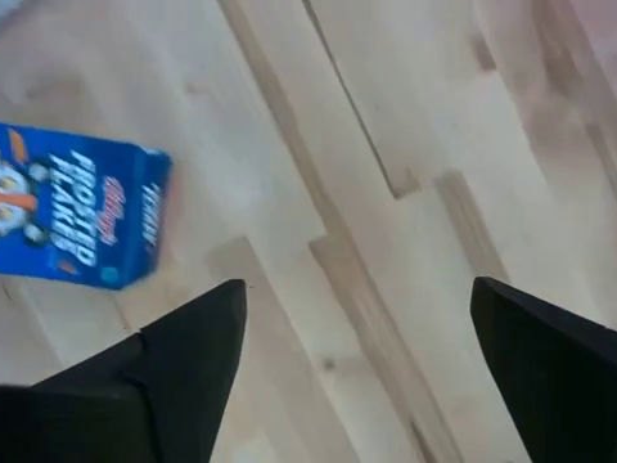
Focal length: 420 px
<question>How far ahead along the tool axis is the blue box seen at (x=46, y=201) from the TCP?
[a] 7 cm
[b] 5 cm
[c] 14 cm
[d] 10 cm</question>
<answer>[d] 10 cm</answer>
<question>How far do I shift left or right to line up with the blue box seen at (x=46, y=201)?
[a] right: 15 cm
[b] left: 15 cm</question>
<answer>[b] left: 15 cm</answer>
